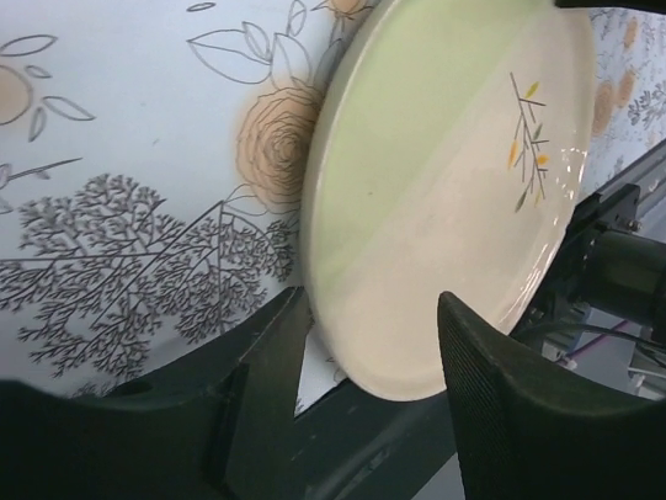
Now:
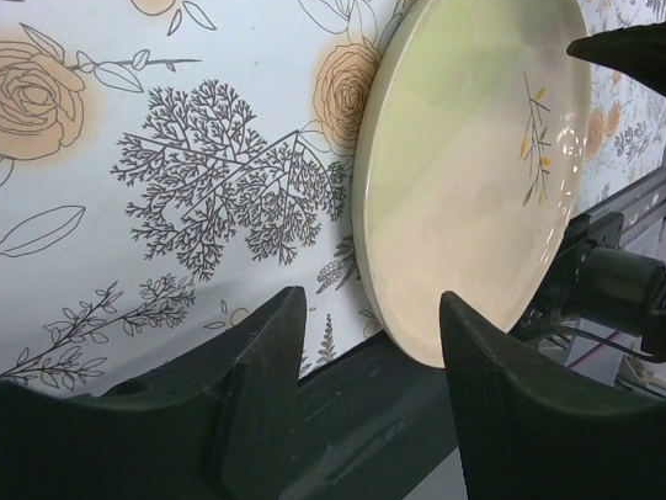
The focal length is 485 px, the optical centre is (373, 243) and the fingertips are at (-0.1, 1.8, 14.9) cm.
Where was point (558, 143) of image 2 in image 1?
[557, 136]
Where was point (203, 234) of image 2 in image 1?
[122, 335]
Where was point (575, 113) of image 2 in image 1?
[575, 98]
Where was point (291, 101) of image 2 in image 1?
[208, 172]
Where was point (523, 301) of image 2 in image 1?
[521, 306]
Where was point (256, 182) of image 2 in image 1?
[178, 268]
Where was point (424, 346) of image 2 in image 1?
[398, 382]
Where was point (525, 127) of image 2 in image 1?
[514, 131]
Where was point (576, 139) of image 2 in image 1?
[578, 125]
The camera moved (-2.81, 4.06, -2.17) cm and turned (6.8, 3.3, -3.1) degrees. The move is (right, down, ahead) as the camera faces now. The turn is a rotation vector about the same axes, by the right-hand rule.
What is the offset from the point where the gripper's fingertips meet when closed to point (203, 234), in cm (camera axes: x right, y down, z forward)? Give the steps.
Match in image 1: (122, 335)
Lens distortion: small
Without the rotation = (122, 335) rotated by (-6.8, -3.3, 3.1) degrees = (71, 385)
Disparity in y = 385 - 234 = 151 px
Pixels from centre = 385 - 243 = 142 px
Depth = (focal length * move down - pixels from centre * move ahead) / disparity = (485 * 4.06 - 142 * (-2.17)) / 151 = (1969.1 - (-308.14)) / 151 = 2277.24 / 151 = 15.1 cm
Right of the camera = (x - centre x) * depth / focal length = (203 - 373) * 15.1 / 485 = -5.3 cm
Down from the camera = (y - centre y) * depth / focal length = (234 - 243) * 15.1 / 485 = -0.3 cm
From the fingertips = (right, down, depth) - fingertips = (-5.3, -0.3, 15.1) - (-0.1, 1.8, 14.9) = (-5.2, -2.1, 0.2) cm
Between the fingers? no
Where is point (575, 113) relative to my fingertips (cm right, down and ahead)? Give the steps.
Match in image 1: (575, 98)
Lens distortion: small
Without the rotation = (575, 98) rotated by (-6.8, -3.3, 3.1) degrees = (544, 171)
Disparity in y = 171 - 113 = 58 px
Pixels from centre = 171 - 243 = -72 px
Depth = (focal length * move down - pixels from centre * move ahead) / disparity = (485 * 4.06 - (-72) * (-2.17)) / 58 = (1969.1 - 156.24) / 58 = 1812.86 / 58 = 31.3 cm
Right of the camera = (x - centre x) * depth / focal length = (575 - 373) * 31.3 / 485 = 13.0 cm
Down from the camera = (y - centre y) * depth / focal length = (113 - 243) * 31.3 / 485 = -8.4 cm
From the fingertips = (right, down, depth) - fingertips = (13.0, -8.4, 31.3) - (-0.1, 1.8, 14.9) = (13.1, -10.2, 16.4) cm
Between the fingers? no
